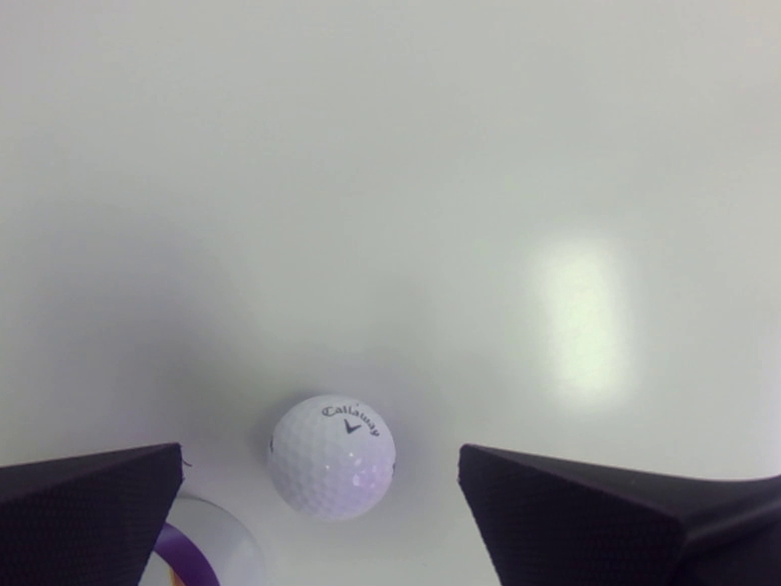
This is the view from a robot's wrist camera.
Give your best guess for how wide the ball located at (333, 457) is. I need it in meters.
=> Approximately 0.041 meters
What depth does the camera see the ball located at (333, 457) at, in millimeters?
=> Approximately 138 millimeters
